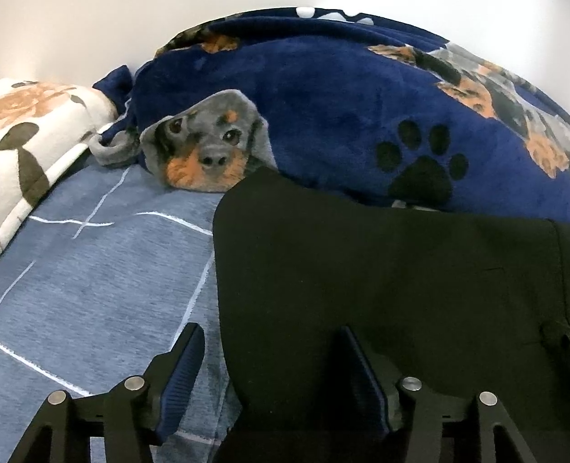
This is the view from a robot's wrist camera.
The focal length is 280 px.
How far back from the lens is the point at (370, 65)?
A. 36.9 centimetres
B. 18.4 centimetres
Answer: B.
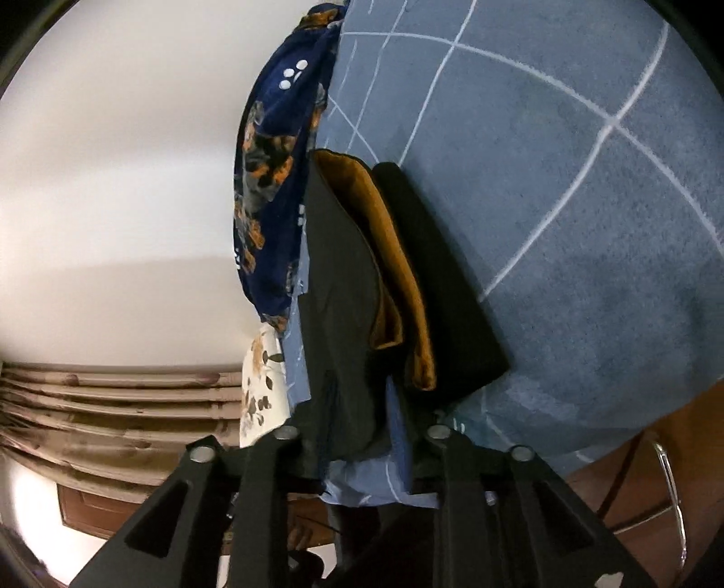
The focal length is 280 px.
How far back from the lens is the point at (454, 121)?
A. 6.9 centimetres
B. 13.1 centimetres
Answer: B.
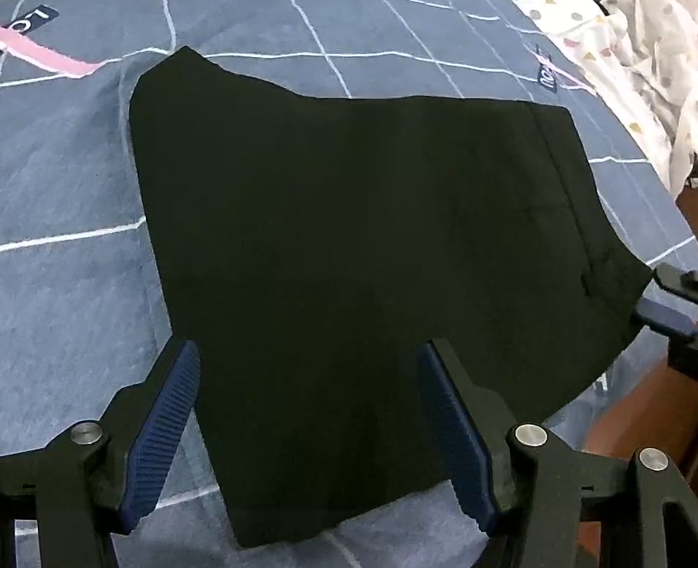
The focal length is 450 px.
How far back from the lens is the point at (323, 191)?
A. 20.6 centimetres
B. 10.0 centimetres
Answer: A.
